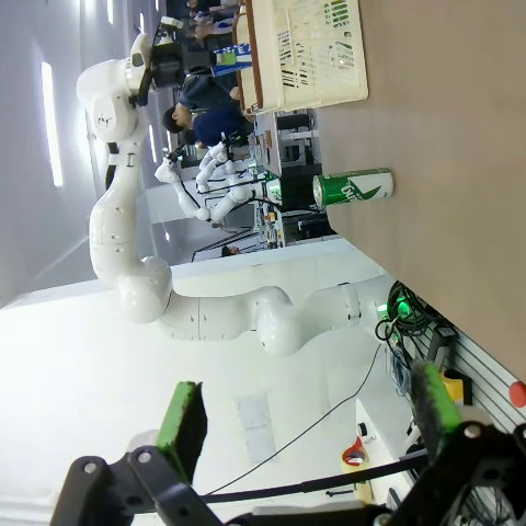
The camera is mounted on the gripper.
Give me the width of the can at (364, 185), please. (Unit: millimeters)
48 millimeters.
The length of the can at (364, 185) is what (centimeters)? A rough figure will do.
14 centimeters.
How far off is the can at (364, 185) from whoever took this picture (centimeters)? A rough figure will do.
64 centimeters.
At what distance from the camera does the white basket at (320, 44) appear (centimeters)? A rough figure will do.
62 centimeters.
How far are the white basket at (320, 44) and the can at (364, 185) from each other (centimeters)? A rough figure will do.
27 centimeters.
